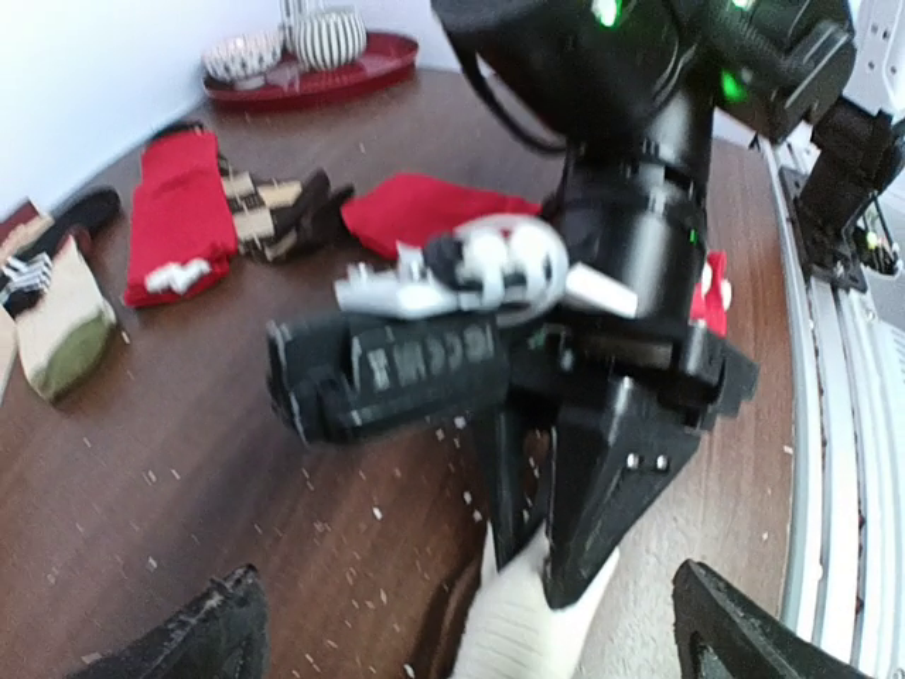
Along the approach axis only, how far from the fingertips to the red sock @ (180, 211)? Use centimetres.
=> 26.0
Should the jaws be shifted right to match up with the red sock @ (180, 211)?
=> No
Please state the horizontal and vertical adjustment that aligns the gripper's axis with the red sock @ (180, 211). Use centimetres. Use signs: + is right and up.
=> [-22.4, 5.5]
